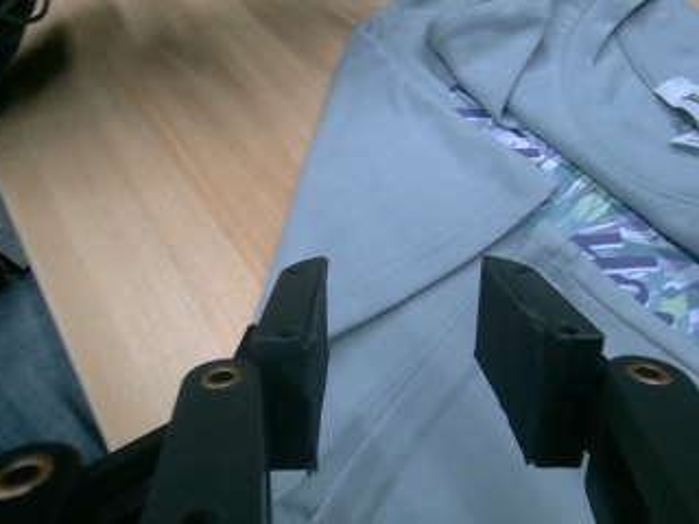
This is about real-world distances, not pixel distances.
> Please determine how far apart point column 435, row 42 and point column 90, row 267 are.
About 20.3cm
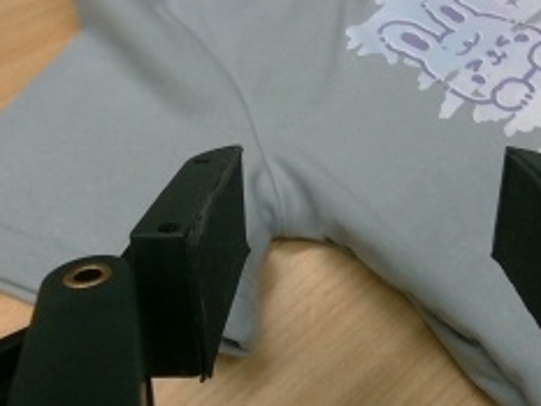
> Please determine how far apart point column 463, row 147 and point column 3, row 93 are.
About 19.0cm
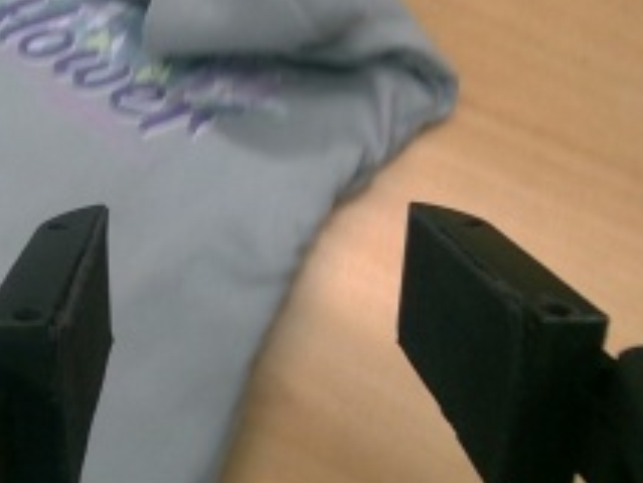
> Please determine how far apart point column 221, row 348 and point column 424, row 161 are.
About 10.1cm
